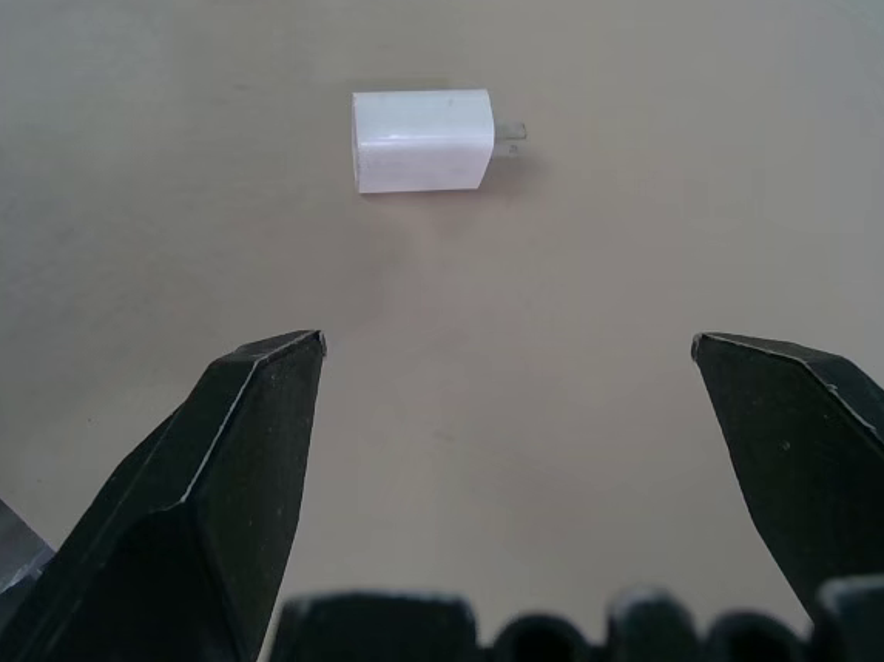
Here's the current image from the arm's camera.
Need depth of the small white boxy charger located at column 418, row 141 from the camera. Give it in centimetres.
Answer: 20.0 cm
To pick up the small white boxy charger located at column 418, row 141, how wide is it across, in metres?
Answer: 0.034 m
